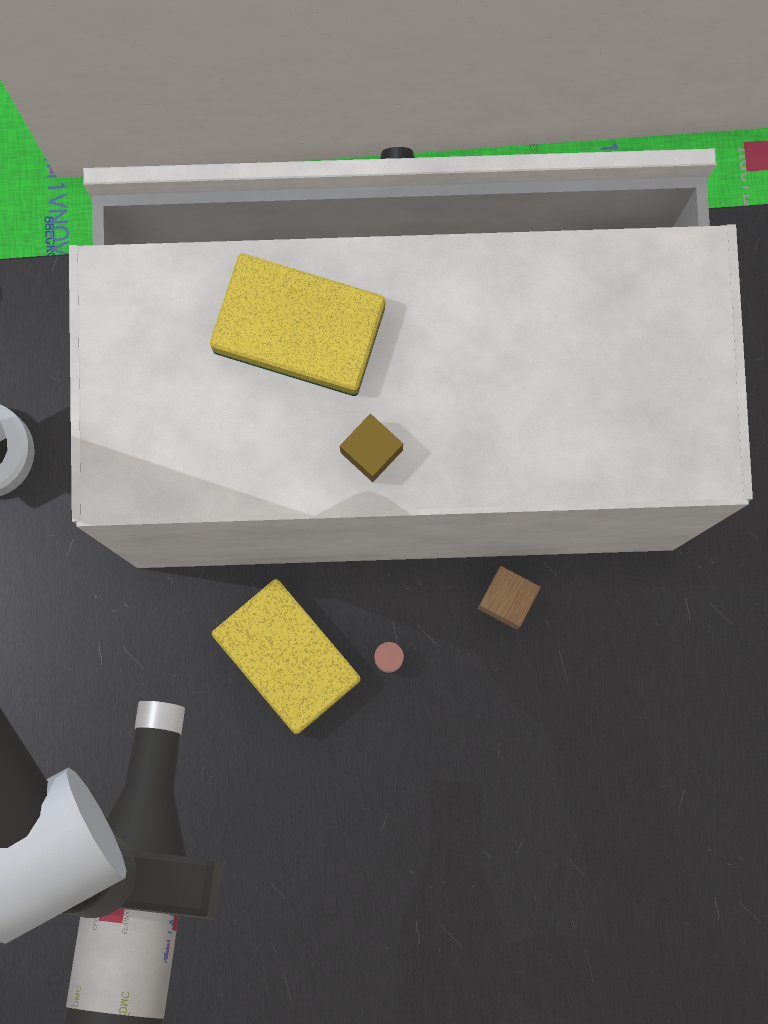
Operator: Tell me the distance from the viewpoint to the sponge at column 297, row 324. Answer in m. Roughly is fine.
Robot: 1.2 m.
Operator: Is the block at column 509, row 597 further away from the camera than pixel column 325, row 87? Yes or no?
Robot: No.
Operator: How far is pixel column 325, row 87 located from pixel column 155, row 181, in m? Roughly is fine.
Robot: 0.9 m.
Operator: How far away does pixel column 481, row 358 sit from the point where this was shot, in m? Roughly is fine.
Robot: 1.2 m.
Operator: Along the optical axis, what's the offset from pixel column 155, row 181 to the cylinder at column 388, row 657, in m? Roughly is fine.
Robot: 0.2 m.
Operator: what depth is pixel column 473, row 543 at
Answer in m. Roughly is fine.
Robot: 1.4 m.
Operator: Q: distance between the block at column 509, row 597 and the sponge at column 297, row 324, in m? Roughly is fine.
Robot: 0.4 m.
